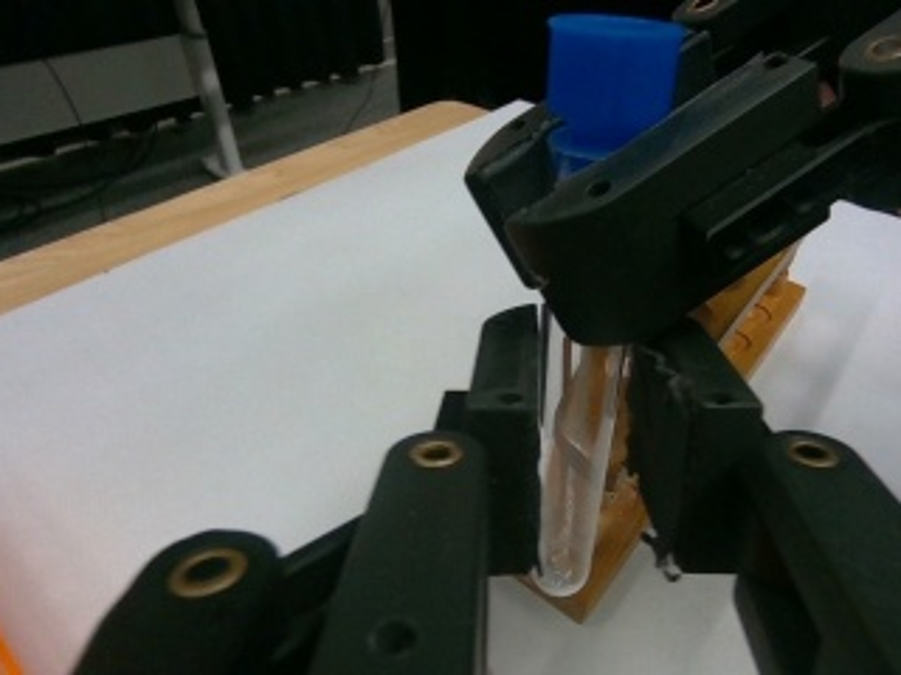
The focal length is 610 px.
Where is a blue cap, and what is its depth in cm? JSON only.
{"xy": [615, 52], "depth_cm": 6.8}
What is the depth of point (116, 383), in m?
0.294
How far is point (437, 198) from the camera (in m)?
0.451
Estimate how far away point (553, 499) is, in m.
0.096
